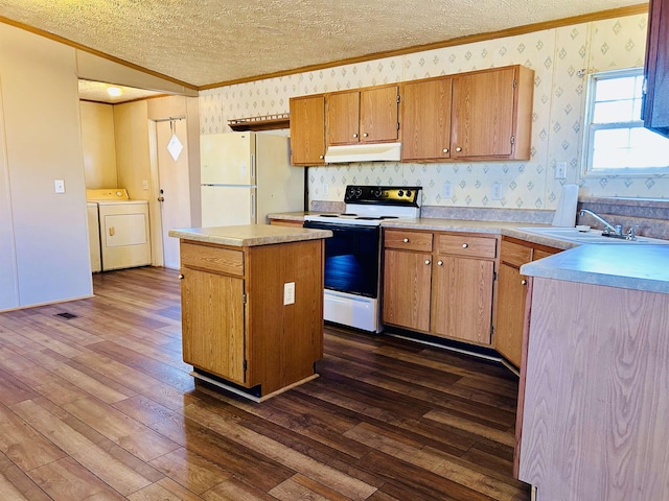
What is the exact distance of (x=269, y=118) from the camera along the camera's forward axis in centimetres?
503

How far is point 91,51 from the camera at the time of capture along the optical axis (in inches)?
184

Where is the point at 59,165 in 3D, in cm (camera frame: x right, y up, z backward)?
(-264, 82, -455)

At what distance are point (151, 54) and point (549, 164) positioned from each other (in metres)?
3.87

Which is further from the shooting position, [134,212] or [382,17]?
[134,212]

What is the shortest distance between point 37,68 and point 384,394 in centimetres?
422

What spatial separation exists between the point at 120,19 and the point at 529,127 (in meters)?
3.38

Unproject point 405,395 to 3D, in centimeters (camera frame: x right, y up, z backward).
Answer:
(40, -81, -266)

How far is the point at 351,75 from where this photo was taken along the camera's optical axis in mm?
4449

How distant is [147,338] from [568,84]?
3.57 m

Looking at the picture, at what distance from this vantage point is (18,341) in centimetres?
350

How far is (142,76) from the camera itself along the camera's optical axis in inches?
202

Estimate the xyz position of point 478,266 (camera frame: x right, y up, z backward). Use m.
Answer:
(0.96, -0.11, -3.17)

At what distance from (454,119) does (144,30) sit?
279cm

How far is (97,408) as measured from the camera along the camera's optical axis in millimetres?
2479

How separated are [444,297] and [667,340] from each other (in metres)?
2.04

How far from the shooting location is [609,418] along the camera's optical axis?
4.68 ft

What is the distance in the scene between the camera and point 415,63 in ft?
13.2

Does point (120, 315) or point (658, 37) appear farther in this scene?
point (120, 315)

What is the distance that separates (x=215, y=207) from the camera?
4844mm

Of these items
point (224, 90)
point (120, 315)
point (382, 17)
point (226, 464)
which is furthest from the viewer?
point (224, 90)

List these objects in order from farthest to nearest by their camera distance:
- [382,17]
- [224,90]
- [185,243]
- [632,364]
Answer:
[224,90] → [382,17] → [185,243] → [632,364]
